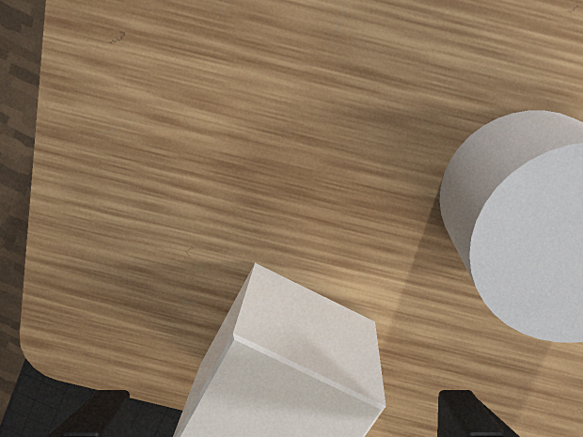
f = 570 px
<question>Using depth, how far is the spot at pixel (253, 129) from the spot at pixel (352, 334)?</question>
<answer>3.0 inches</answer>
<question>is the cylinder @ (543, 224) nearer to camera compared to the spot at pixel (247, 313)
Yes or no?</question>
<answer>yes</answer>
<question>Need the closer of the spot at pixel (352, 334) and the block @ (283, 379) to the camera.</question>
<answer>the block @ (283, 379)</answer>
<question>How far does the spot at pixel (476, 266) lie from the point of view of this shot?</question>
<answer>6.0 inches</answer>
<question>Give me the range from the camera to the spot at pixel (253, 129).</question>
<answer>7.4 inches</answer>
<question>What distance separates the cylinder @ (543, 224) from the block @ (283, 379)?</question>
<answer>3.2 inches</answer>
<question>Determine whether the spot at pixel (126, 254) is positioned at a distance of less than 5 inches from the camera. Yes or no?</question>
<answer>no</answer>
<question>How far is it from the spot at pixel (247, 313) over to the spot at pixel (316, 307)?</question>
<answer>1.3 inches</answer>
